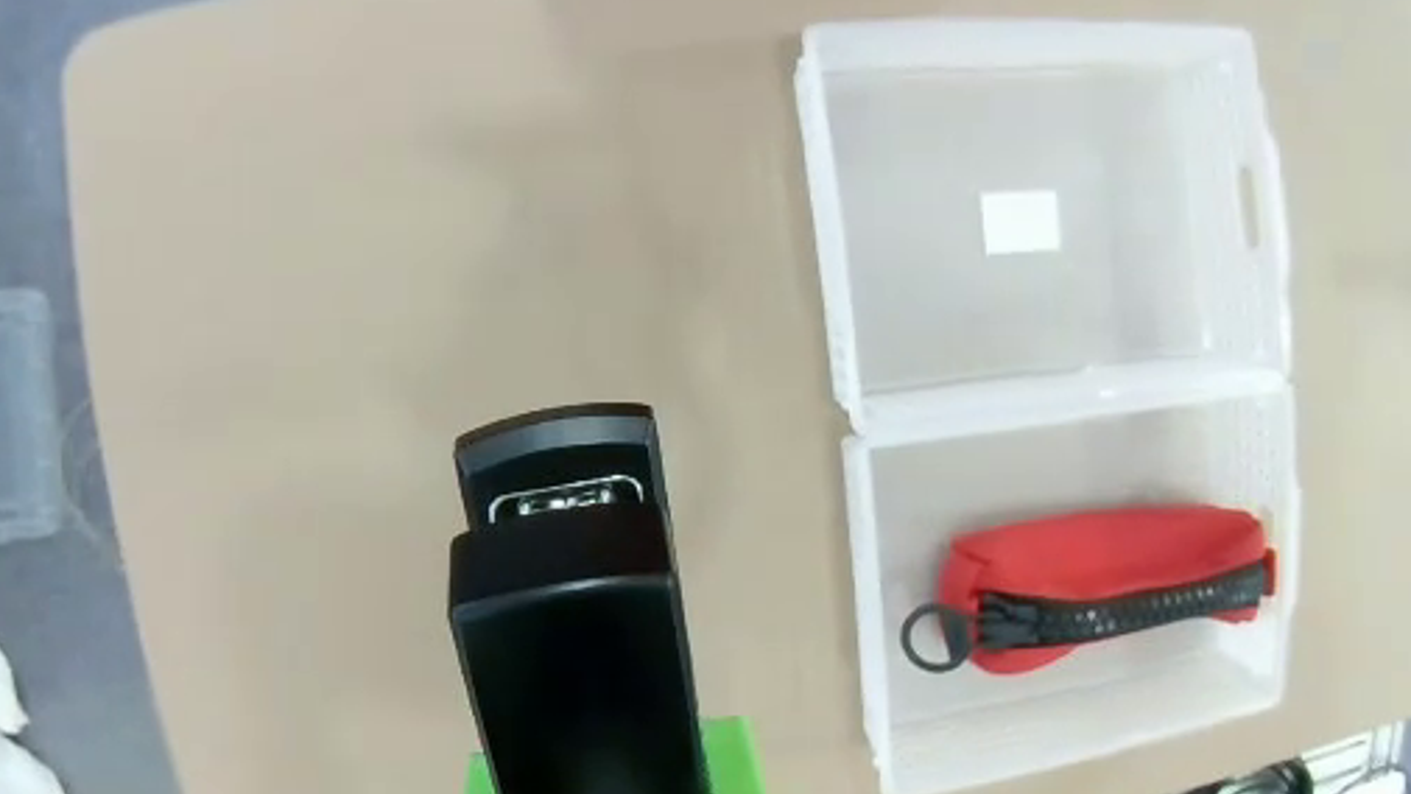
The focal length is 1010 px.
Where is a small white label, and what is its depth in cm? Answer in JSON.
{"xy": [1026, 222], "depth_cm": 57.8}
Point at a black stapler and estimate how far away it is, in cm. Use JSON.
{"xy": [579, 745], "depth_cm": 12.2}
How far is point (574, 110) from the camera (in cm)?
52.7
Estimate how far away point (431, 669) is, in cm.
57.5
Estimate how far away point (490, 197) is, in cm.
53.0
